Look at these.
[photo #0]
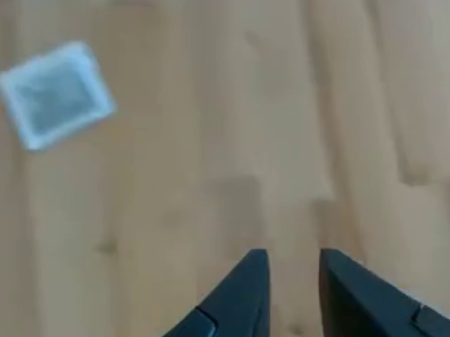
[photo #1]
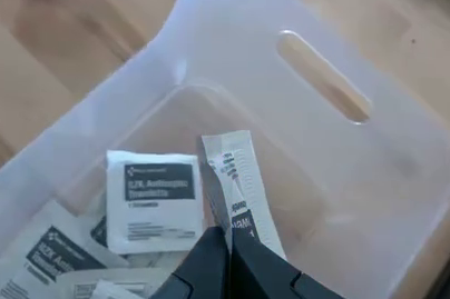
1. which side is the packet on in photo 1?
left
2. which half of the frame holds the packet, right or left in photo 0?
left
